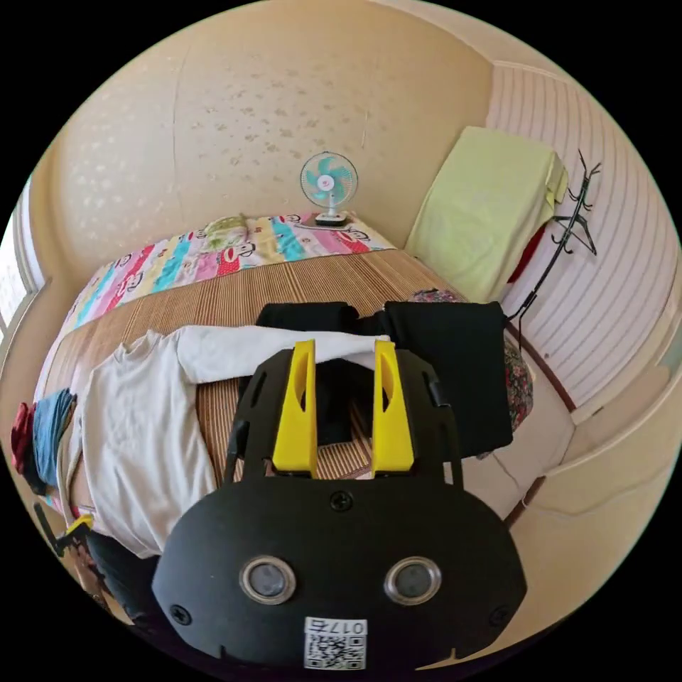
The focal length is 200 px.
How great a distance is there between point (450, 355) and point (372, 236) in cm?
107.4

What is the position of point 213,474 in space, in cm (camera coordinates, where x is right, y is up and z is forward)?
(-27.0, -26.3, 31.7)

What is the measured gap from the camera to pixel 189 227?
3.666ft

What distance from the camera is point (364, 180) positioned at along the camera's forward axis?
132.6 centimetres

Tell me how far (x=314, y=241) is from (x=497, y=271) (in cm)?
144.9

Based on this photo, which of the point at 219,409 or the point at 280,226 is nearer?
the point at 219,409

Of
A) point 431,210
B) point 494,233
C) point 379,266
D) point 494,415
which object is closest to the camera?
point 494,415

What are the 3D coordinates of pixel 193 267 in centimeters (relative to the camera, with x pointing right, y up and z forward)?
(-80.5, 43.8, 85.2)

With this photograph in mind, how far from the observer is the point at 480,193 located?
1162mm

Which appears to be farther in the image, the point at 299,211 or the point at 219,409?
the point at 299,211

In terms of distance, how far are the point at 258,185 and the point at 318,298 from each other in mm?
1225

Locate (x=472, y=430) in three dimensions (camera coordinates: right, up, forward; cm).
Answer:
(28.2, -17.8, 36.0)

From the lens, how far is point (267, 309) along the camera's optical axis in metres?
0.549

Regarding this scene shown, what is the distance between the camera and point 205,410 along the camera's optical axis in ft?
1.365

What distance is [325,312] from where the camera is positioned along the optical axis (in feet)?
1.751

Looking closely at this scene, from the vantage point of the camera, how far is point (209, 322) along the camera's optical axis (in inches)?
24.05

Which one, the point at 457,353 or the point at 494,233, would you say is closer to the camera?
the point at 457,353

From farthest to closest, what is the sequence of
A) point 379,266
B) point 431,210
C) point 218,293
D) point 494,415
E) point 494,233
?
point 431,210, point 494,233, point 379,266, point 218,293, point 494,415

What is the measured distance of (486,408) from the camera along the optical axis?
0.374 m

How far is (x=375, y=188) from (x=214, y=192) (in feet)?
4.293

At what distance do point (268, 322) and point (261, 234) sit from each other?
3.173 ft

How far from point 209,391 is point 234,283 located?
0.511 metres

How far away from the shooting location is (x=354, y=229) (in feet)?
4.163
